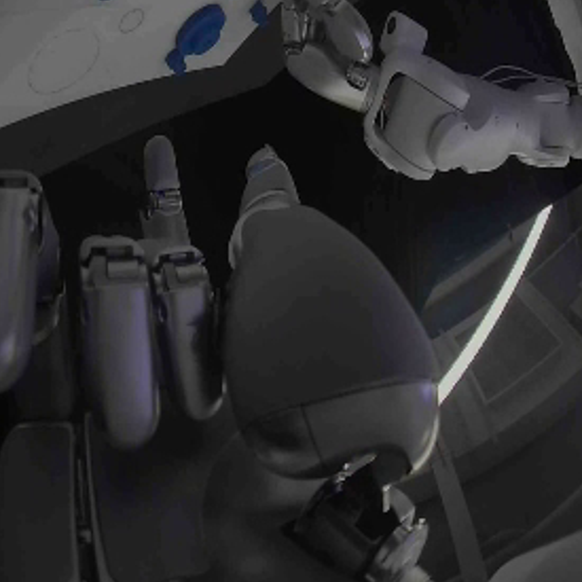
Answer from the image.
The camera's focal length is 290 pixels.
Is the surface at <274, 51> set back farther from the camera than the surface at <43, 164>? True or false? True.
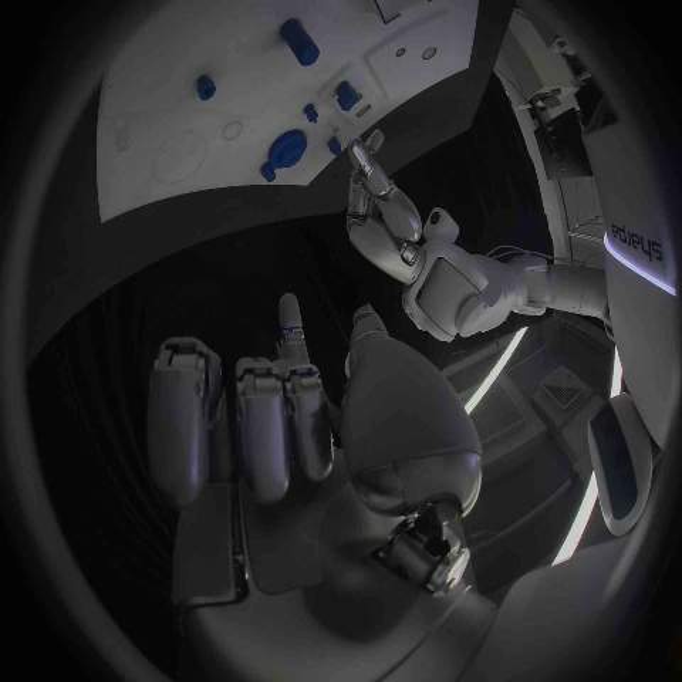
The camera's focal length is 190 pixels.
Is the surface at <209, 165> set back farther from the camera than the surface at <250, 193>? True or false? False.
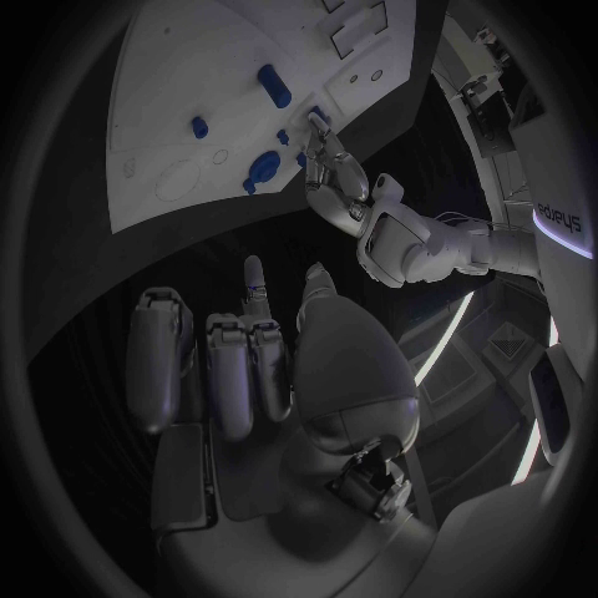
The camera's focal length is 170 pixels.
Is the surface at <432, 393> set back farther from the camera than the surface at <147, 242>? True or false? True.
